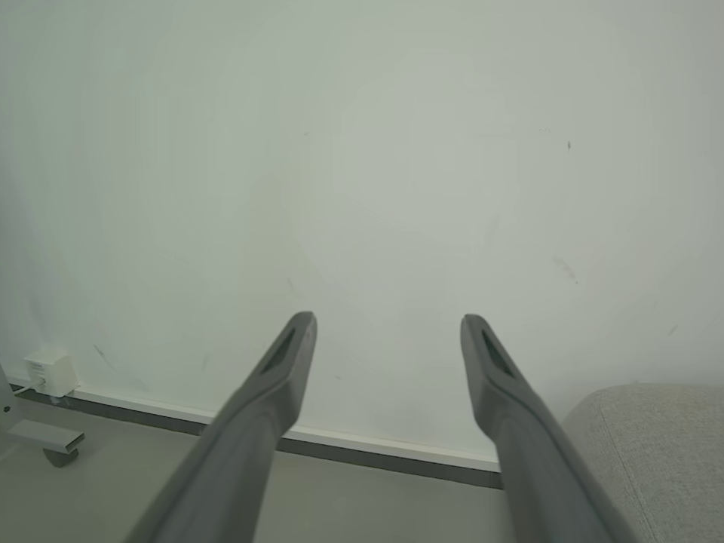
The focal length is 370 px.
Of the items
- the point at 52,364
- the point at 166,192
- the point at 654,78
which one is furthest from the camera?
the point at 52,364

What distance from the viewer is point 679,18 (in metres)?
0.385

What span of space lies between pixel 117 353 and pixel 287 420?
0.888m

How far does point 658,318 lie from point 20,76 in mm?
1089

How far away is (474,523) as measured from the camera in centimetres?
57.2

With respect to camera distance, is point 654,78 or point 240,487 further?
point 654,78

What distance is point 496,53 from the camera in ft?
1.483

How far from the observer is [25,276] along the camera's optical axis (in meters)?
0.810

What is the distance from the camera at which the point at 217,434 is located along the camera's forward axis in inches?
2.69

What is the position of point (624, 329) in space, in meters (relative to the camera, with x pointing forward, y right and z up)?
(0.495, 0.380, -0.084)

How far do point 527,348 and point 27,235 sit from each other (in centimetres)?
97.0

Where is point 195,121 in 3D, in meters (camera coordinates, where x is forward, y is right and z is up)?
(0.595, -0.252, 0.226)

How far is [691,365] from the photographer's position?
480 millimetres

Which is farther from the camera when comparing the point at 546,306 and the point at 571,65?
the point at 546,306

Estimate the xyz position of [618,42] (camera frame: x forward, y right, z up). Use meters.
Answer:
(0.410, 0.294, 0.265)

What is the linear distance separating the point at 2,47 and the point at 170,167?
1.208ft

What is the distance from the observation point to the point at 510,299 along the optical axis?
0.531 m

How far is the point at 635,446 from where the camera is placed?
31.2 cm

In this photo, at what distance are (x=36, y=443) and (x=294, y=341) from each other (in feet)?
3.024

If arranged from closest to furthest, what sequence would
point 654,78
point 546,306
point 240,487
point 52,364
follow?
point 240,487 → point 654,78 → point 546,306 → point 52,364

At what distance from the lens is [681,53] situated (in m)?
0.393

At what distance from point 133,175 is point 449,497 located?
2.578 ft
